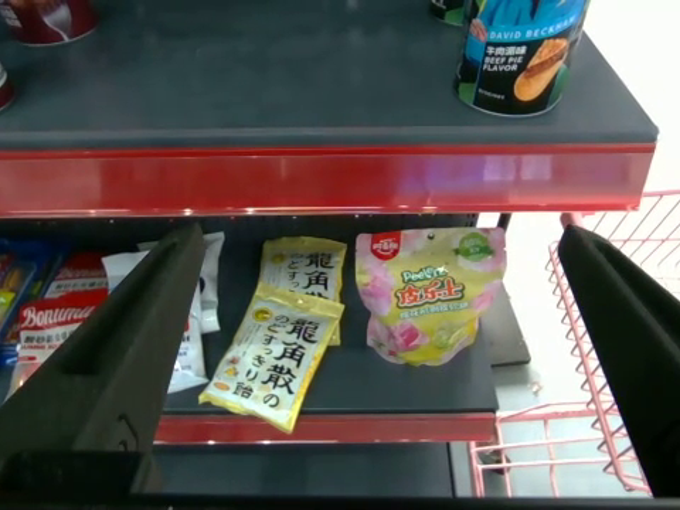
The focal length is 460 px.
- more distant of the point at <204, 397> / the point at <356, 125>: The point at <204, 397>.
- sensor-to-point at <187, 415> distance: 60.7 centimetres.
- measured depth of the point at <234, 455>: 98.6 centimetres.
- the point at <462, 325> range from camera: 62.6 centimetres.
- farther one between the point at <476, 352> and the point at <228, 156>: The point at <476, 352>.
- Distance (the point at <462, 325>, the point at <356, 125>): 42.1 centimetres.
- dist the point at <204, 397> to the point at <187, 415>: 3.3 centimetres.
